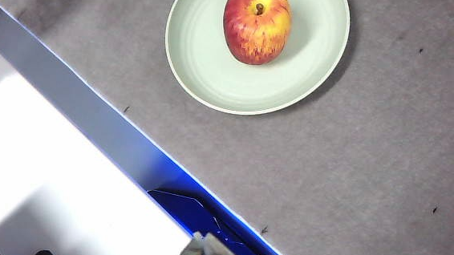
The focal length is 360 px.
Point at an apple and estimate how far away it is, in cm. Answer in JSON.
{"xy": [257, 22], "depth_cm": 35.4}
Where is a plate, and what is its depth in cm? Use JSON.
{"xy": [205, 64], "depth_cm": 43.1}
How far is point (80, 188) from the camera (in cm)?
43.8
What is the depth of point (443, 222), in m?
0.35
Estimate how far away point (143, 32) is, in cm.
45.9
